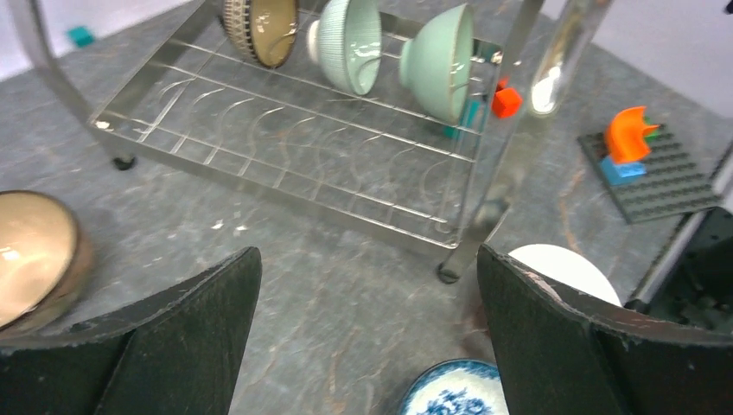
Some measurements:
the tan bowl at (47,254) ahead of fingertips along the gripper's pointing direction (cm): 11.1
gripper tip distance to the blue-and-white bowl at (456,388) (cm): 22.1
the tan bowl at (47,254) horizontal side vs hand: left
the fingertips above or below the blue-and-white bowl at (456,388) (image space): above
